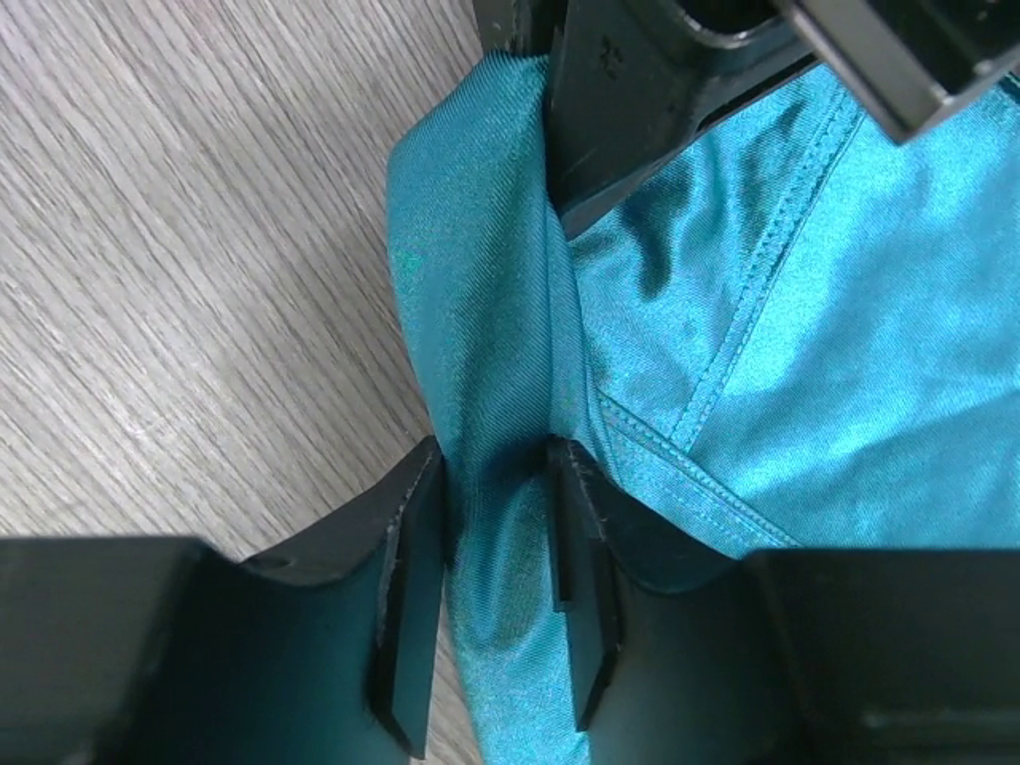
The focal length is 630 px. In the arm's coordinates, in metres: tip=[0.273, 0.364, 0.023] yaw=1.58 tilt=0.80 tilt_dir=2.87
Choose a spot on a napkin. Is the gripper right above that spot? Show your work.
Napkin: at (765, 319)
Where the gripper would land: (500, 456)
Error right in the picture ~ 0.075 m
Error up in the picture ~ 0.032 m
Picture right, in the arm's axes = (cos(yaw), sin(yaw)) = (cos(1.58), sin(1.58)) = (-0.009, 1.000)
Picture up, in the arm's axes = (-sin(yaw), cos(yaw)) = (-1.000, -0.009)
Move = error right * picture right + error up * picture up = 0.075 * (-0.009, 1.000) + 0.032 * (-1.000, -0.009) = (-0.033, 0.075) m
Target = tip + move = (0.273, 0.364) + (-0.033, 0.075) = (0.240, 0.439) m
Length of the move = sqrt((-0.033)**2 + 0.075**2) = 0.082 m
Lined up (within 0.02 m)? 0.082 >= 0.02, so no
